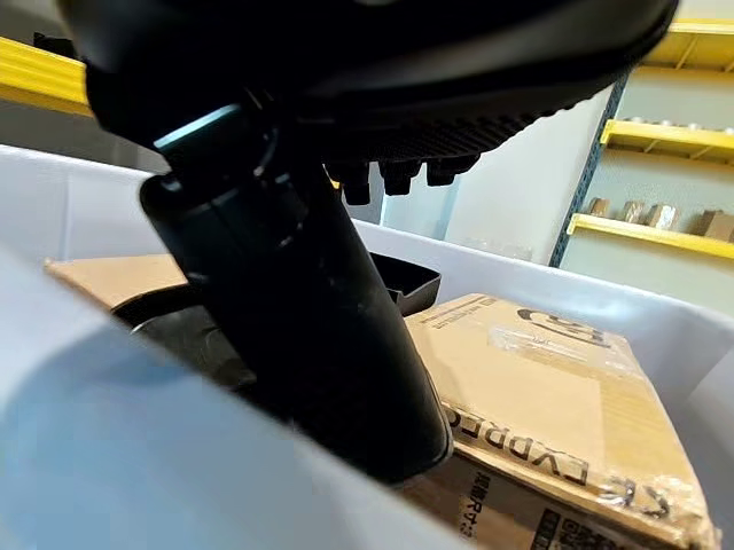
<question>what is distance between pixel (499, 499) and pixel (458, 425)
(in cm) Digits only.</question>
<answer>2.1</answer>
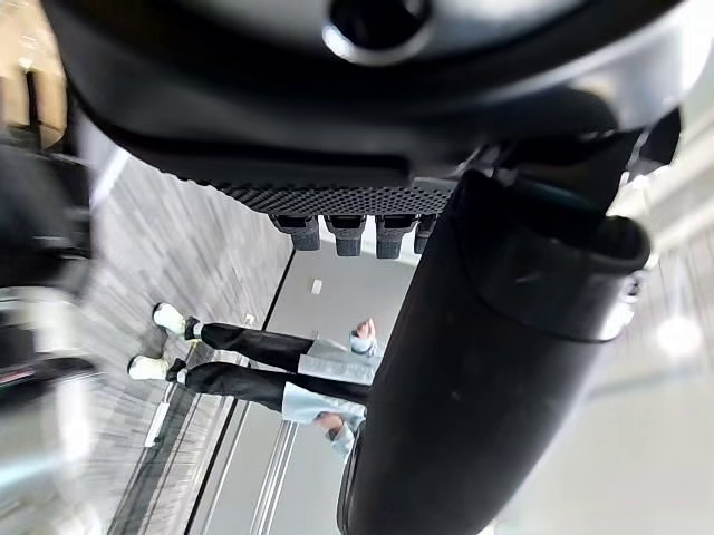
<question>what is distance between pixel (334, 383) and pixel (23, 417)
(in cm) Digits only.</question>
<answer>120.8</answer>
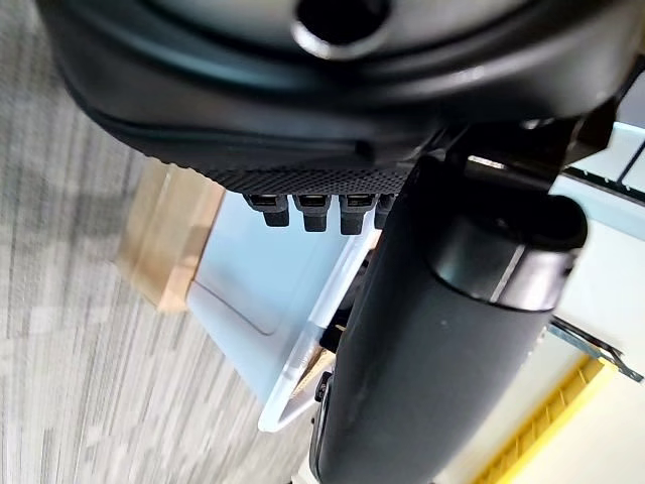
<question>what is distance between pixel (107, 291) and pixel (105, 366)
(in cm) Digits only.</question>
<answer>23.8</answer>
